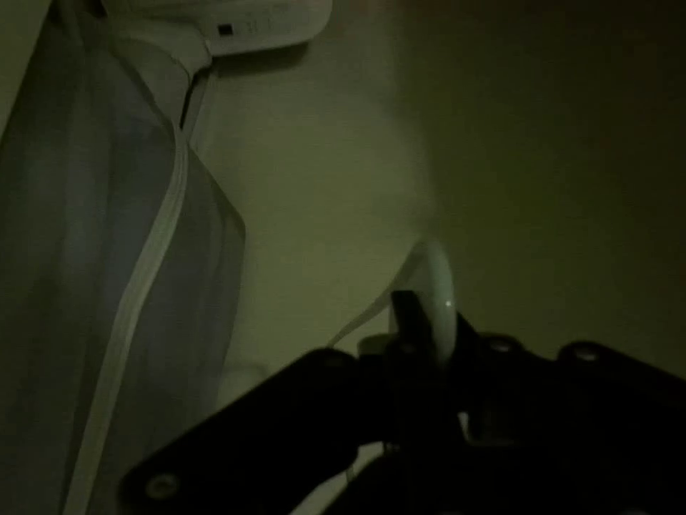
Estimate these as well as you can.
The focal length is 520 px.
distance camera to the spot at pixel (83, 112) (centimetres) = 46.4
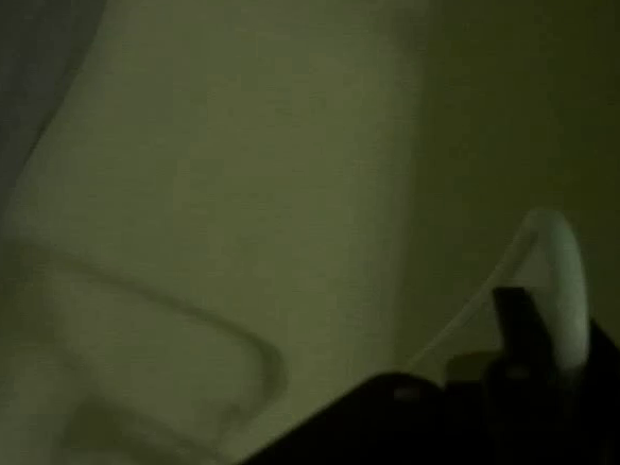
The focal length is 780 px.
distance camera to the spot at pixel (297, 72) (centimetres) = 80.8
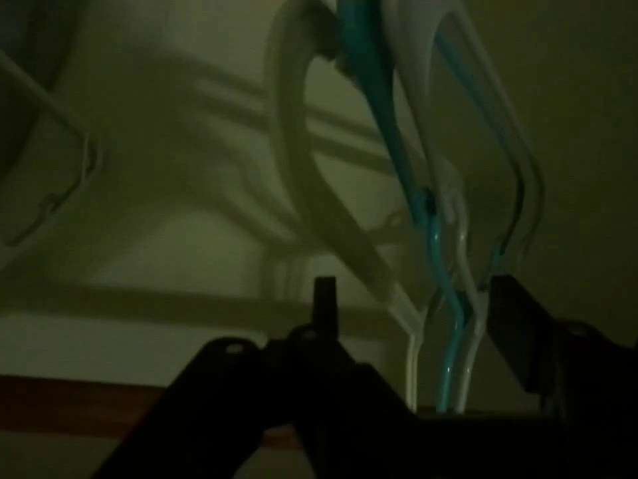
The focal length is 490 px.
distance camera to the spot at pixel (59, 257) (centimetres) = 54.7
